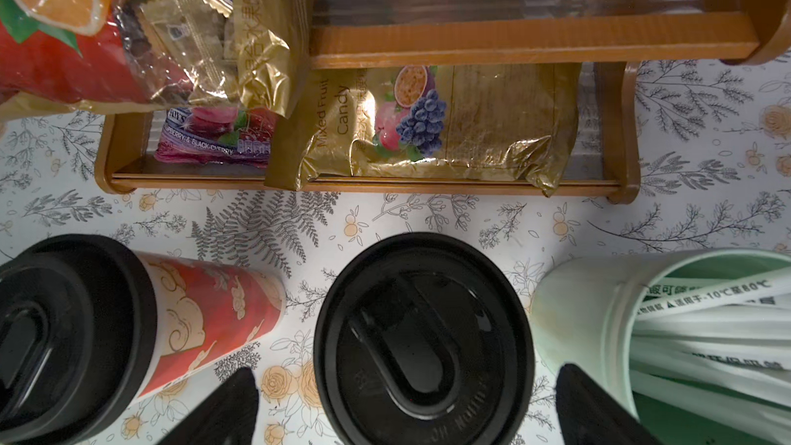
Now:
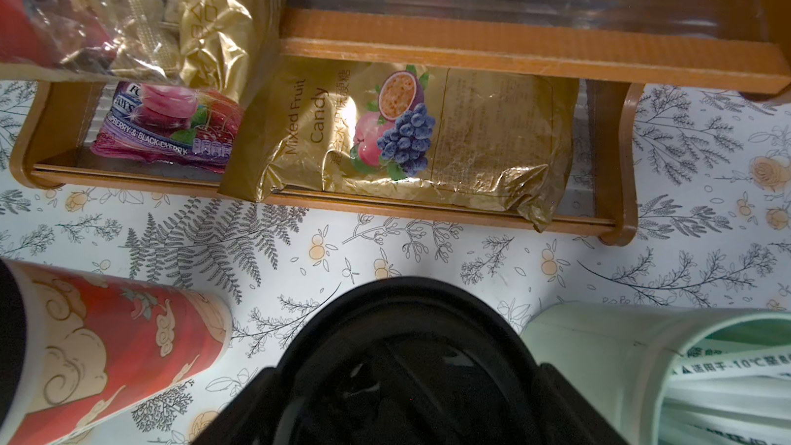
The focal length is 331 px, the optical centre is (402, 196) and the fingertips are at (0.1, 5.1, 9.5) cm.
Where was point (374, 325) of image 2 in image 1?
[388, 267]
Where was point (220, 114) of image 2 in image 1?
[258, 116]
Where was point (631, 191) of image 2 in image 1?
[633, 152]
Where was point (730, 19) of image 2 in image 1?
out of view
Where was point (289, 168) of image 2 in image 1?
[321, 159]
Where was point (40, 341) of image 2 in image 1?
[162, 305]
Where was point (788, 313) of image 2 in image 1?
[760, 250]
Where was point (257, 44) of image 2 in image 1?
[294, 67]
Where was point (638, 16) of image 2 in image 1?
out of view
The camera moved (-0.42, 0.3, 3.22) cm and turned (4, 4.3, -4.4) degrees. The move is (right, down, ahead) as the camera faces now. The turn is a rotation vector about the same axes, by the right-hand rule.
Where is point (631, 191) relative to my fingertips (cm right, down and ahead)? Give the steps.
Same point in image 1: (633, 152)
Lens distortion: small
Corrected for the turn = (633, 152) rotated by (-4, -4.3, 4.4) degrees = (599, 193)
Shift in x = 599 − 631 = -32 px
Pixels from centre = 599 − 402 = 197 px
Depth = (focal length × move right − pixels from centre × move ahead) / shift = (331 × (-0.42) − 197 × 3.22) / (-32) = (-139.02 − 634.34) / (-32) = -773.36 / (-32) = 24.2 cm
Right of the camera = (x − centre x) × depth / focal length = (631 − 402) × 24.2 / 331 = 16.7 cm
Down from the camera = (y − centre y) × depth / focal length = (191 − 196) × 24.2 / 331 = -0.4 cm
Offset = (right, down, depth) − fingertips = (16.7, -0.4, 24.2) − (0.1, 5.1, 9.5) = (16.6, -5.5, 14.7) cm
Would closing now pinch that exact spot? no
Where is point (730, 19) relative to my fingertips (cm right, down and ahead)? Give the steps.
Same point in image 1: out of view, so can't triangulate
Depth ≈ 15.0 cm
Right of the camera ≈ 14.9 cm
Down from the camera ≈ -7.5 cm
Offset = (right, down, depth) − fingertips = (14.9, -7.5, 15.0) − (0.1, 5.1, 9.5) = (14.8, -12.6, 5.5) cm
Would closing now pinch that exact spot? no
